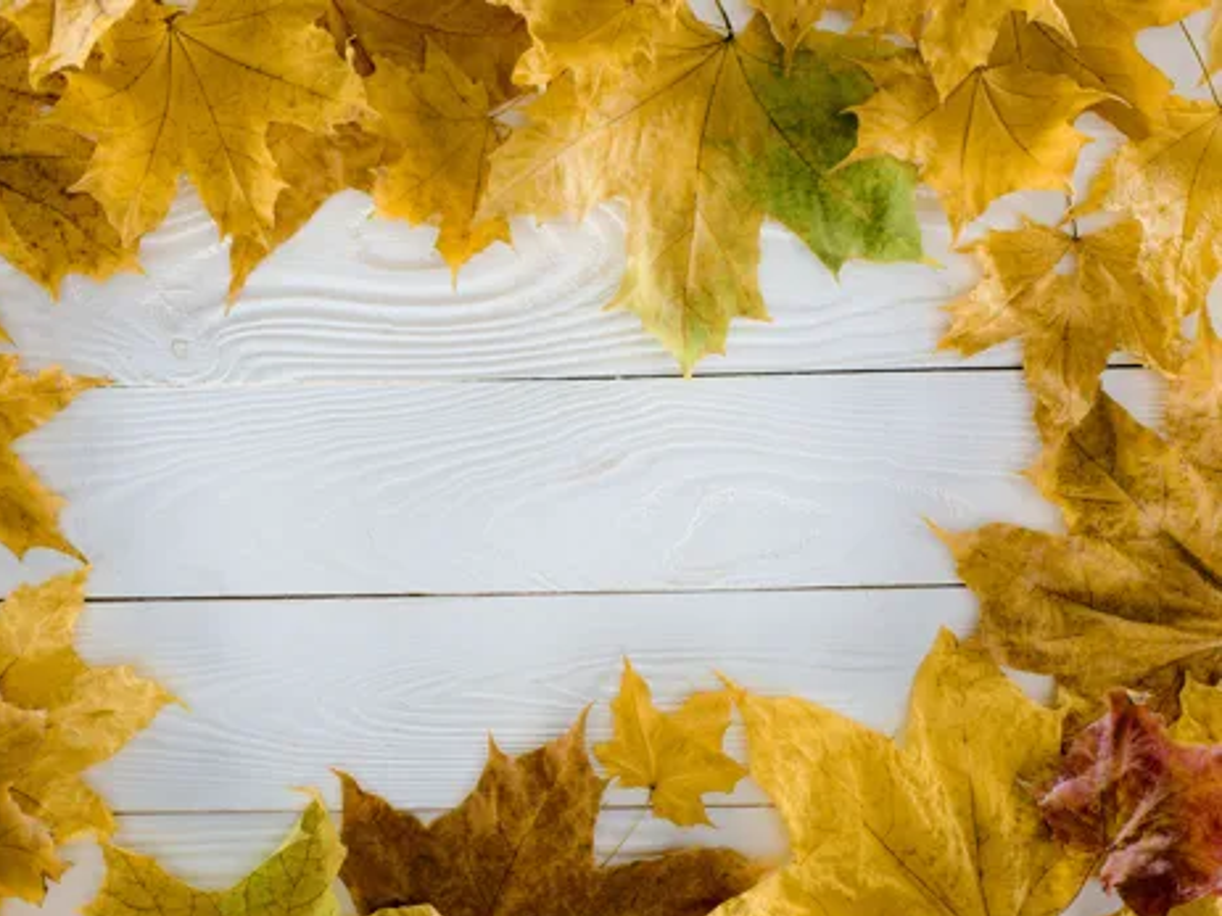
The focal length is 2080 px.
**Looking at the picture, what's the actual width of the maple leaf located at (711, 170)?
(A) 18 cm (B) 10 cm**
(A) 18 cm

